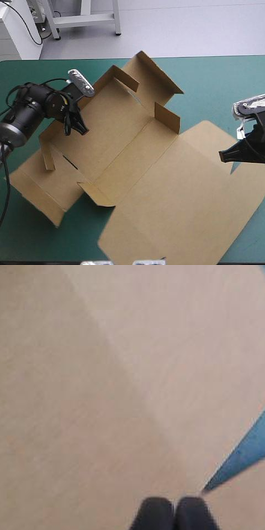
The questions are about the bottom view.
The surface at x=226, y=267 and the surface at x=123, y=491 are 17 cm apart.
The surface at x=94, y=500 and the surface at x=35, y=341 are 11 cm apart.
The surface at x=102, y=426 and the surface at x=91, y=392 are 2 cm apart.
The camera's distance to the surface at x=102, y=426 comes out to 36 cm.
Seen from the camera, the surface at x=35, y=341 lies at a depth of 37 cm.
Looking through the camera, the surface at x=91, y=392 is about 36 cm away.
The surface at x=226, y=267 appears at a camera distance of 39 cm.
